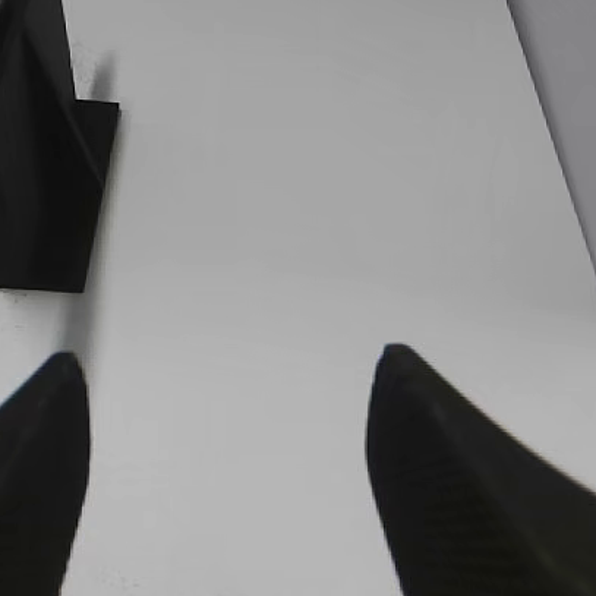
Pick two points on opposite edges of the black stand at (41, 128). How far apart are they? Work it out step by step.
Real span ~ 17.6 cm
Opposite edges: (14, 288), (62, 11)
Span in pixels = sqrt((62 - 14)**2 + (288 - 11)**2) = 281 px
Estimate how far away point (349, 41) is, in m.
0.566
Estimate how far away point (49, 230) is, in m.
0.430
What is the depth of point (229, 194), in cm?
46.4
